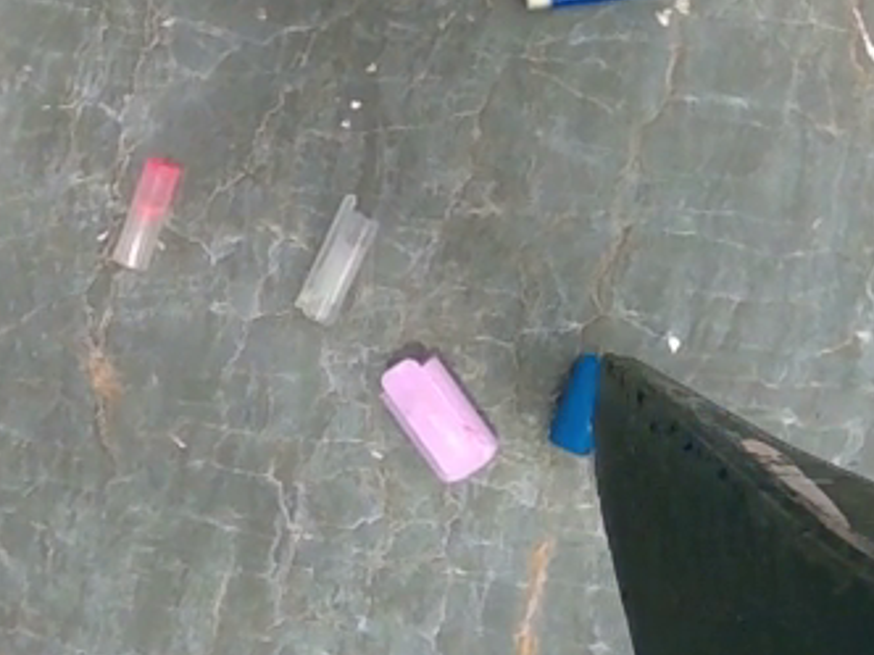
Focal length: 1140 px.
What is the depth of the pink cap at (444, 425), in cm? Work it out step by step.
Real span ≈ 4.3 cm
Opposite edges: (399, 363), (476, 470)
Span in pixels = √((476 − 399)² + (470 − 363)²) = 132 px
Distance from the camera = focal length × real span ÷ span in pixels = 1140 × 4.3 ÷ 132 = 37.1 cm
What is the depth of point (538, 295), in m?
0.383
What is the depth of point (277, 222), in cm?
39.8
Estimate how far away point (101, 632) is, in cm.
42.5
